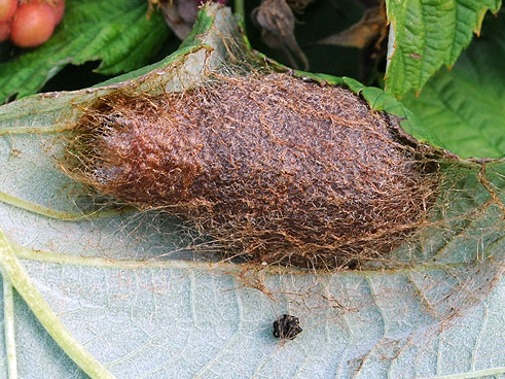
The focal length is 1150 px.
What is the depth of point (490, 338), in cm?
12.6
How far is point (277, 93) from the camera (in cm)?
12.7
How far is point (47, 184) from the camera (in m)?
0.13
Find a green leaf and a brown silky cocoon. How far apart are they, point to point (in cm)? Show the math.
Green leaf: pixel (77, 42), depth: about 14.1 cm
Brown silky cocoon: pixel (262, 166), depth: about 12.3 cm
Gap in the image plane: about 2.7 cm
Depth gap = 14.1 - 12.3 = 1.8 cm
Distance = sqrt(gap in the image plane^2 + depth gap^2) = sqrt(2.7^2 + 1.8^2) = 3.2 cm
